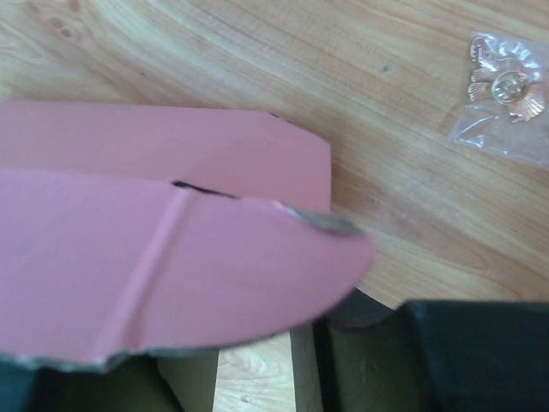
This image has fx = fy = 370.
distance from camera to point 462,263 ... 15.1 cm.
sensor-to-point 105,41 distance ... 14.3 cm.
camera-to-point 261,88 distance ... 14.1 cm.
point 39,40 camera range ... 14.6 cm.
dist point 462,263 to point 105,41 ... 16.8 cm.
